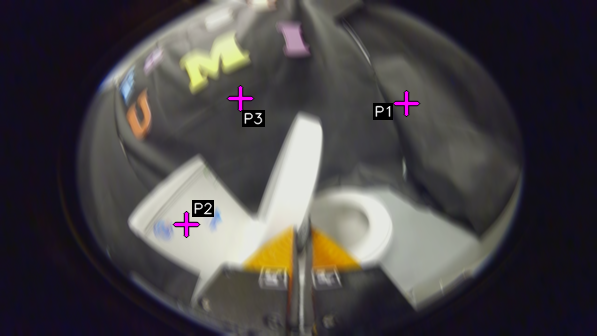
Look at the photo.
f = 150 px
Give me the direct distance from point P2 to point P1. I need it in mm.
1024 millimeters
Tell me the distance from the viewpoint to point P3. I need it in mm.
698 millimeters
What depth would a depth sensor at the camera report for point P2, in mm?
263 millimeters
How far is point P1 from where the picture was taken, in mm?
546 millimeters
